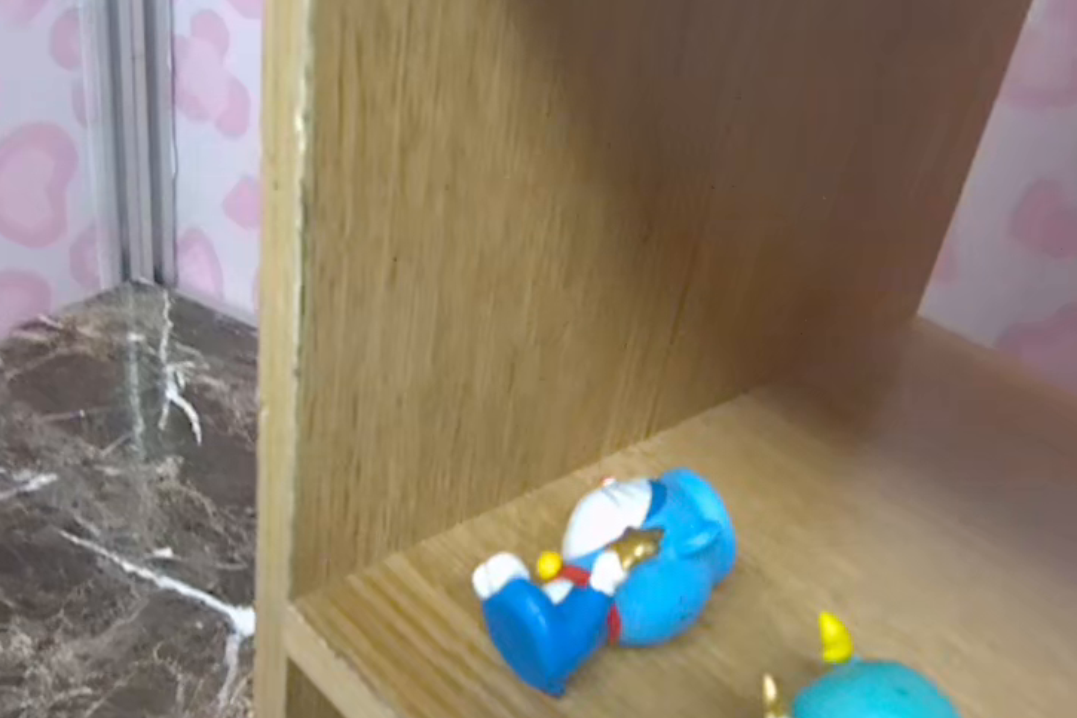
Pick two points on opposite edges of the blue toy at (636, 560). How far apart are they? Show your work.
Physical size ≈ 4.8 cm
Endpoints: (499, 654), (722, 503)
Apparent size = √((722 − 499)² + (654 − 503)²) = 269 px
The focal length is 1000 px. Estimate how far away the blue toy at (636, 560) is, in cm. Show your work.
Distance = focal length × physical size / apparent size = 1000 × 4.8 / 269 = 17.8 cm
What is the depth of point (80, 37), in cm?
60.2
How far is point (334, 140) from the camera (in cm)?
14.6
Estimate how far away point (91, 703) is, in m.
0.375
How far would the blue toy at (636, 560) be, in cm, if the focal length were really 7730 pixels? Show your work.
Distance = focal length × physical size / apparent size = 7730 × 4.8 / 269 = 137.9 cm
